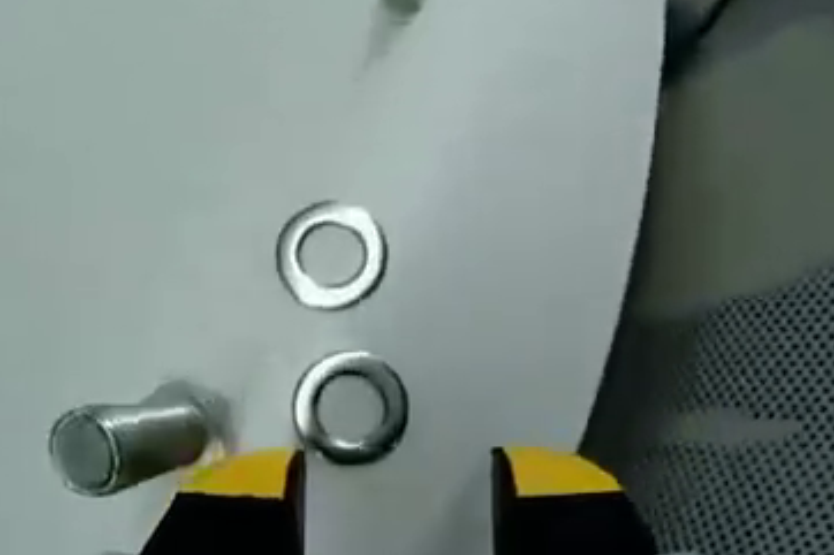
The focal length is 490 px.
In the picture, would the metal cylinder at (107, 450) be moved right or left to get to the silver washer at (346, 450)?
right

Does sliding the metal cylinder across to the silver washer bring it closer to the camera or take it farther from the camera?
farther

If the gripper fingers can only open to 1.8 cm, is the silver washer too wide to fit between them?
yes

